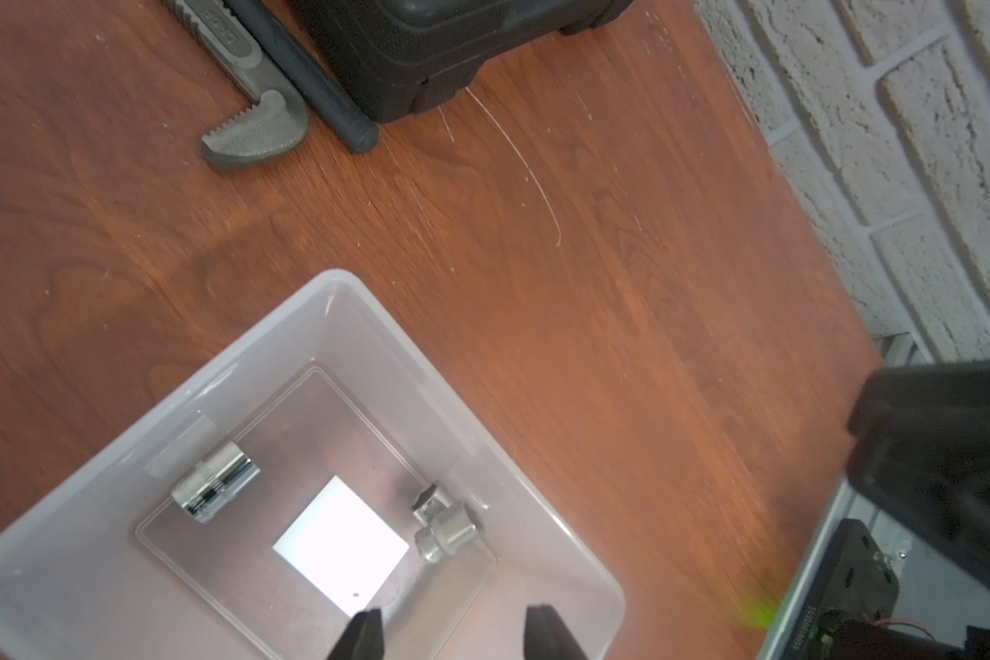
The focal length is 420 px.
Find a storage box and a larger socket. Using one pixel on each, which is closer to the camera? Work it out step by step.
Storage box: at (322, 290), depth ≈ 12.3 cm
Larger socket: at (216, 482), depth ≈ 15.2 cm
Depths: 12.3 < 15.2
Closer to the camera: storage box
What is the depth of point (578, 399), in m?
0.244
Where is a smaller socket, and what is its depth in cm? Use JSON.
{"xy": [447, 525], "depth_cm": 18.5}
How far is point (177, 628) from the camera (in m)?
0.154
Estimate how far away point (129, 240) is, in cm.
16.6
